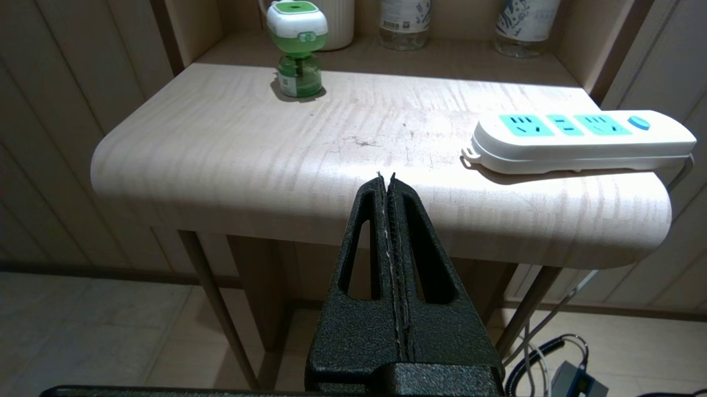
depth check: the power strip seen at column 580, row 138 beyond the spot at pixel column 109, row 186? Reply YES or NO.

NO

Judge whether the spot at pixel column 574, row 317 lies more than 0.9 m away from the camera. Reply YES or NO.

YES

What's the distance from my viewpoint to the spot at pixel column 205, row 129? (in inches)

Approximately 13.0 in.

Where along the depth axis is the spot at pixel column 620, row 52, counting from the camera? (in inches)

The camera is 14.4 in from the spot at pixel column 620, row 52.

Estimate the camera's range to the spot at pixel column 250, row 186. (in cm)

Roughly 29.5 cm from the viewpoint.

